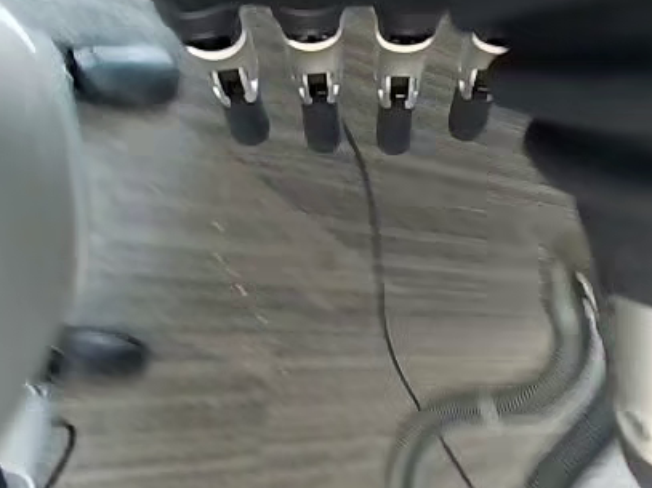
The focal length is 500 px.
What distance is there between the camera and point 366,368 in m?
0.821

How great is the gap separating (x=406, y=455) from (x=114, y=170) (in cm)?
47.6

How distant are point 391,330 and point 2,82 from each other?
0.690 m

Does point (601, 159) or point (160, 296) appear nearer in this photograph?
point (601, 159)

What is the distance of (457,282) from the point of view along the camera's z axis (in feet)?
2.742

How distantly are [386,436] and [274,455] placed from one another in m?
0.200

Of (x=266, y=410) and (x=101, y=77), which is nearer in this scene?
(x=101, y=77)

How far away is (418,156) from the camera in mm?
751

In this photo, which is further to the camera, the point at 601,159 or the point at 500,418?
the point at 500,418

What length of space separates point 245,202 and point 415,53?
56.3cm

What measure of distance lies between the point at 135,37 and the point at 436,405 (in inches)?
21.14

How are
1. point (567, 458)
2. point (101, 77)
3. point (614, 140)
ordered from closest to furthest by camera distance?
point (614, 140), point (567, 458), point (101, 77)

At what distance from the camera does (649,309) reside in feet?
0.227

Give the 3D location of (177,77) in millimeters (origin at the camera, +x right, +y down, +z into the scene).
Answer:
(-169, -193, 613)

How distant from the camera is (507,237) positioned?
2.780 feet

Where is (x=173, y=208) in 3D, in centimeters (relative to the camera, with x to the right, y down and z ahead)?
(-18.8, -4.4, 66.2)

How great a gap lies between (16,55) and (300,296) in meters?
0.570

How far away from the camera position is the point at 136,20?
0.595 meters

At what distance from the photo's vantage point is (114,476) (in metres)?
0.726

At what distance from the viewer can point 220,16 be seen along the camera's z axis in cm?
10.5

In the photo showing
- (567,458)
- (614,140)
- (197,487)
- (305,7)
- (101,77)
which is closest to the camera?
(614,140)

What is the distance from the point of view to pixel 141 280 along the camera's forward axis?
2.206 feet

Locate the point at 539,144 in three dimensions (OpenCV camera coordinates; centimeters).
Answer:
(3.0, -1.4, 6.8)
